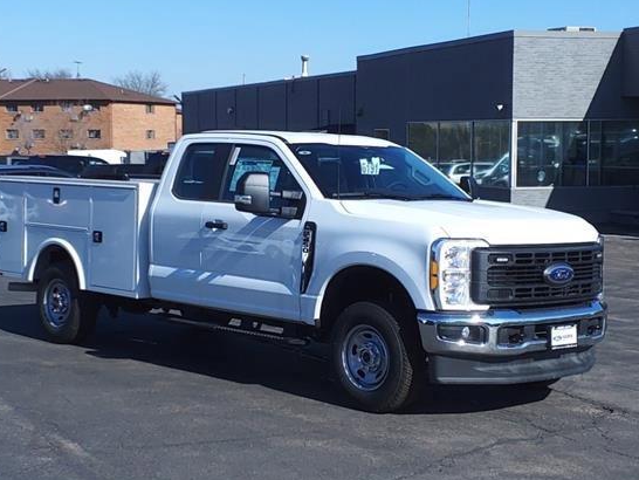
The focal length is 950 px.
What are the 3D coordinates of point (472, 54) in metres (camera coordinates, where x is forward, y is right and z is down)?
(27.18, 4.35, -5.28)

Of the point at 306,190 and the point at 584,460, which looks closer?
the point at 584,460

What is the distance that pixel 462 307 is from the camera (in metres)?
6.73

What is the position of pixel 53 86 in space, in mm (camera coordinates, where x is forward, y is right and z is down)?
(77071, -21662, -12522)

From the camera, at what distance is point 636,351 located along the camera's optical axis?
31.6 ft

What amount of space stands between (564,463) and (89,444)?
3.15 metres

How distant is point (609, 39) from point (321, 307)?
69.5ft

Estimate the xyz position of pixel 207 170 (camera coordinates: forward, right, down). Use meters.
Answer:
(8.71, -1.02, -0.64)

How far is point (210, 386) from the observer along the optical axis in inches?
322

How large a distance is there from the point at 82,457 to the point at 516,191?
21184 millimetres

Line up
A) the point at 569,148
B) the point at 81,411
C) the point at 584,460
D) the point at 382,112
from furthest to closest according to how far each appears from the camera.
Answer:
the point at 382,112 → the point at 569,148 → the point at 81,411 → the point at 584,460

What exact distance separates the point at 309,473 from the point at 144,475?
1004 millimetres

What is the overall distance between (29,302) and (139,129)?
6312 cm

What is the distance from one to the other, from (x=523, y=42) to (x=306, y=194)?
760 inches

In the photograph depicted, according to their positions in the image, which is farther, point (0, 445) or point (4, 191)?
point (4, 191)

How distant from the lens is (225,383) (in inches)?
328

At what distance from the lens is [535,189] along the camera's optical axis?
2627 cm

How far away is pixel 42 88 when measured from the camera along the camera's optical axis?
7687cm

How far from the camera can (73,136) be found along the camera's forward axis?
2885 inches

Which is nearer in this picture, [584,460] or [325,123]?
[584,460]

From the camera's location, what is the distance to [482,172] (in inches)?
1076

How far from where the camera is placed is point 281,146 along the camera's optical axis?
8.16 m

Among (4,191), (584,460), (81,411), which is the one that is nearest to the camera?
(584,460)
